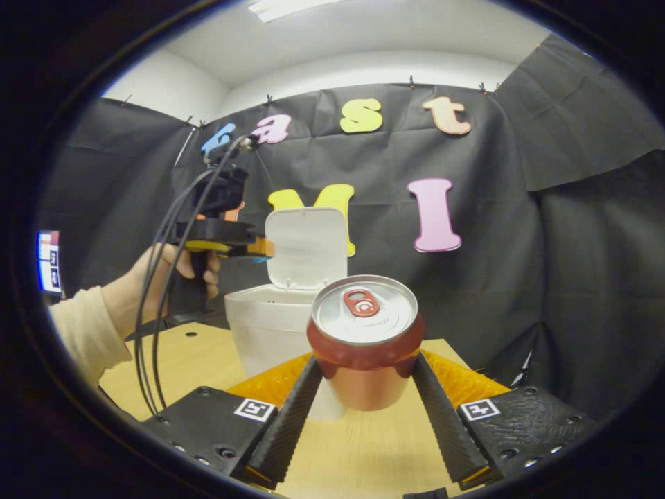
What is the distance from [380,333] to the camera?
0.307ft

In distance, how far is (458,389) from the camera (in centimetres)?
7.2

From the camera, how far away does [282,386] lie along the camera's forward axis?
0.303 feet

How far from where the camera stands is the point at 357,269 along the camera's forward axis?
77.0 cm

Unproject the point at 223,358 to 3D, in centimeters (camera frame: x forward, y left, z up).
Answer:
(57.8, 37.6, -39.0)

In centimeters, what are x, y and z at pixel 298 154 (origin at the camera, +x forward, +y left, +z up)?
(88.9, 16.1, 46.7)

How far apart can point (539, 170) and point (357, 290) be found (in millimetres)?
885

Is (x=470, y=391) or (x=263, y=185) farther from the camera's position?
(x=263, y=185)

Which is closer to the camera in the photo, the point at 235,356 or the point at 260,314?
the point at 260,314

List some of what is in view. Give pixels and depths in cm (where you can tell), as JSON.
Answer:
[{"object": "can", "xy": [364, 339], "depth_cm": 9.2}, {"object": "table", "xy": [366, 450]}, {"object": "open bin", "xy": [268, 315], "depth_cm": 30.9}]

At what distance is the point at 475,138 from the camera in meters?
0.646

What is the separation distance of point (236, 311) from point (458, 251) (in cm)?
68.3

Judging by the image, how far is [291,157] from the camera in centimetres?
89.4

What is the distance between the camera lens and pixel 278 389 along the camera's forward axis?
0.089 metres

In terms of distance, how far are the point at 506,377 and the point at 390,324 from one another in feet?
3.225

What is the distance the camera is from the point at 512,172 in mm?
591

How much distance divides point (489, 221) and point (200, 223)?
810 millimetres

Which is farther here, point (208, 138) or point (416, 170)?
point (208, 138)
